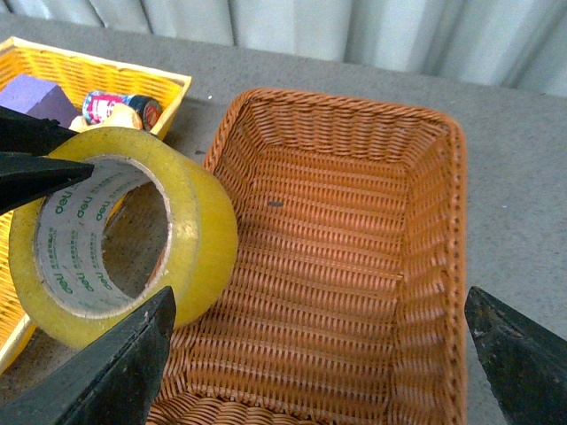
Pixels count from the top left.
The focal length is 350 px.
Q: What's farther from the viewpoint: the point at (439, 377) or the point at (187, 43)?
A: The point at (187, 43)
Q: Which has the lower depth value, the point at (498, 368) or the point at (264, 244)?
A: The point at (498, 368)
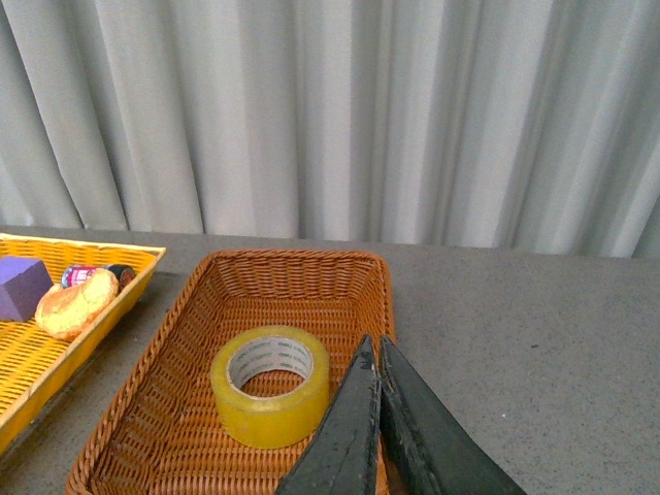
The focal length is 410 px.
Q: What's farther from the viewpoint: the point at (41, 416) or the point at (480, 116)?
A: The point at (480, 116)
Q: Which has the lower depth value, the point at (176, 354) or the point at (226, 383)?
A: The point at (226, 383)
